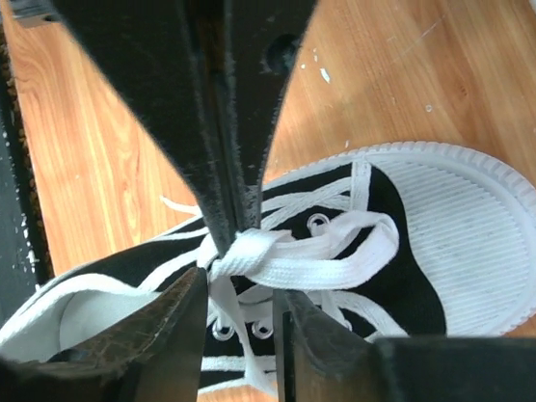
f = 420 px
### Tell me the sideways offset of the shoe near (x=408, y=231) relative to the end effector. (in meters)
My estimate is 0.063m right.

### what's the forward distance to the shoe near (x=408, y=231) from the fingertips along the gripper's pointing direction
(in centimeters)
That'd be 1.7cm.

